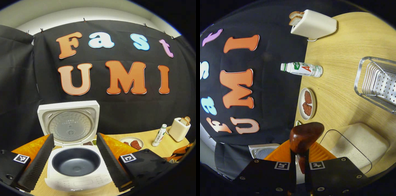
The vector from the spot at pixel (130, 59) to the dark inner pot @ (76, 162) has a length of 90.3 cm.
The spot at pixel (73, 142) appears at a camera distance of 38.2 cm.
The dark inner pot @ (76, 162) has a depth from the camera of 34.1 cm.
Seen from the camera, the spot at pixel (108, 42) lies at a depth of 66.6 cm.
Looking at the spot at pixel (40, 58) and the spot at pixel (5, 127), the one further back is the spot at pixel (40, 58).
From where the picture was taken, the spot at pixel (130, 59) is about 67.4 cm away.
